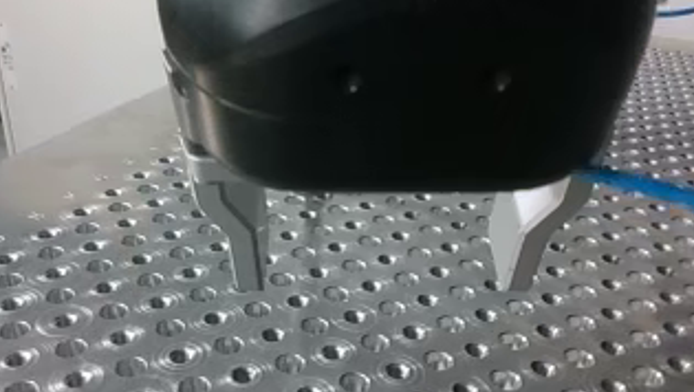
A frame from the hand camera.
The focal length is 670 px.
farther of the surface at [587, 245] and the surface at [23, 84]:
the surface at [23, 84]
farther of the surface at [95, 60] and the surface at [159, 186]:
the surface at [95, 60]
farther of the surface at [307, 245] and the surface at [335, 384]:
the surface at [307, 245]
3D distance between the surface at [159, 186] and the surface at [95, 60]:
130 cm
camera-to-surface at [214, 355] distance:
19 cm
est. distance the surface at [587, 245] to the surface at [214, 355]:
16 cm
